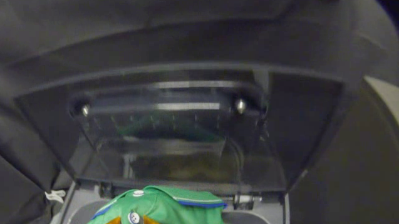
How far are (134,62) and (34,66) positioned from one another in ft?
0.941

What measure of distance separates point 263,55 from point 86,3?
0.438m

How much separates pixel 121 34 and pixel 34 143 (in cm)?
65.4

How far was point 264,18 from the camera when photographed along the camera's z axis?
1.368 ft

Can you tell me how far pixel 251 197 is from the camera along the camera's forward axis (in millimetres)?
251

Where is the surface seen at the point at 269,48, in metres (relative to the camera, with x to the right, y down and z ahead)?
(0.194, -0.188, 0.479)

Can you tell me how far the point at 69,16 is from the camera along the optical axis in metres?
0.340

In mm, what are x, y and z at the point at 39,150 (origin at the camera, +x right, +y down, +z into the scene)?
(-674, 180, 650)

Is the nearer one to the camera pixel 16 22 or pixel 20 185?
pixel 16 22

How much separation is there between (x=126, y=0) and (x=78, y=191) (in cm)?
44.0

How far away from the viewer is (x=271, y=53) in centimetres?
48.7

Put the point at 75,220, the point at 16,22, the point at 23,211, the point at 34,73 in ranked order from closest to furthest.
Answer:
1. the point at 75,220
2. the point at 16,22
3. the point at 34,73
4. the point at 23,211

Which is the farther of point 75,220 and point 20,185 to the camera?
point 20,185

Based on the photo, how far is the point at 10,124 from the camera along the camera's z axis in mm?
522

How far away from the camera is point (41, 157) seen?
67.1cm

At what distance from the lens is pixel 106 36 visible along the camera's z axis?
40.3 centimetres

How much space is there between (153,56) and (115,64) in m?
0.098

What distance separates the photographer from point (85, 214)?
23.9 cm

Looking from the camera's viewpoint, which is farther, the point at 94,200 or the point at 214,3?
the point at 214,3

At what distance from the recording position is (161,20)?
0.398 meters

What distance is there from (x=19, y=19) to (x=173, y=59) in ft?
1.364

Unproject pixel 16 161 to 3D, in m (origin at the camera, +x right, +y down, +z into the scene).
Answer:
(-0.794, 0.233, 0.593)

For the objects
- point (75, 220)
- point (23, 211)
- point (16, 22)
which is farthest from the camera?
point (23, 211)
